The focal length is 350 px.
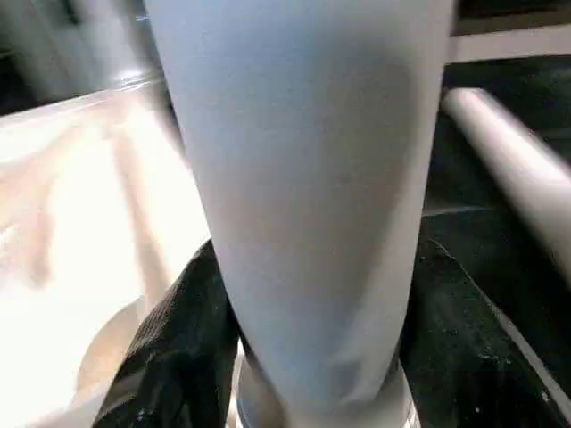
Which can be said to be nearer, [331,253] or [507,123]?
[331,253]

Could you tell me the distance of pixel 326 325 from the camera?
0.067m

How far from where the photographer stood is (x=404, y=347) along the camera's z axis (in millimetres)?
79

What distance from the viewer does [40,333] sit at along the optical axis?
23.5 centimetres

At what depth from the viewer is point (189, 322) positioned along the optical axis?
6.5 cm

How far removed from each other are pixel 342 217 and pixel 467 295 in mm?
33

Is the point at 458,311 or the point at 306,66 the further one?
the point at 458,311

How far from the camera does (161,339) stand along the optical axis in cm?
6.1

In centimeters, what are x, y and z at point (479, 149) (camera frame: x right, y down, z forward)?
(18.0, -6.2, 31.8)

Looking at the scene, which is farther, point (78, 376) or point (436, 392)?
point (78, 376)

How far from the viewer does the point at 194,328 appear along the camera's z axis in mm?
64

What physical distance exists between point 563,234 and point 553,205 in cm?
2.4

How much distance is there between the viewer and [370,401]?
3.26 inches

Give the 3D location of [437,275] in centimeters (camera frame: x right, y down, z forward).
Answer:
(3.2, 1.2, 7.3)

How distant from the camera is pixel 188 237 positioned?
0.270 m

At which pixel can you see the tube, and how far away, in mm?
[303, 178], 50 mm

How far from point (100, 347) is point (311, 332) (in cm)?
20.8

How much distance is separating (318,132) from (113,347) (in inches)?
9.05
